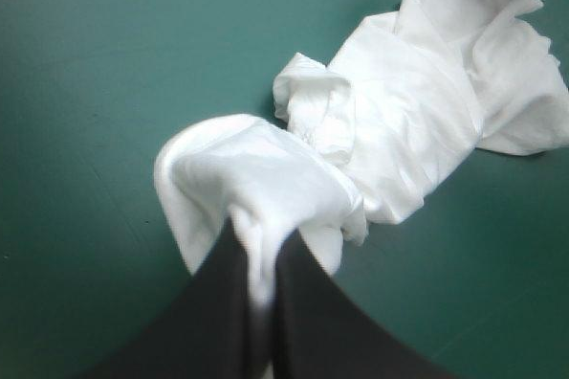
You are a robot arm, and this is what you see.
In the pointing direction, the distance still to close between the jaws and the T-shirt at (406, 111) is 22.0 centimeters.
The side of the gripper that the T-shirt at (406, 111) is on is the right.
